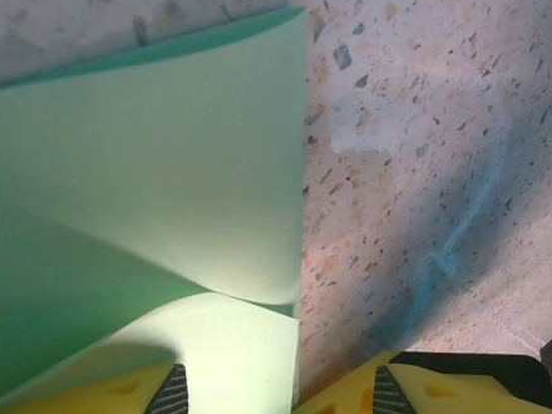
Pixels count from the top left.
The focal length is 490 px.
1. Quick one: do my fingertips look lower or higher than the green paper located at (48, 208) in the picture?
lower
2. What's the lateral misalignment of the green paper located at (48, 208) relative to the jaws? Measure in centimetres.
left by 3
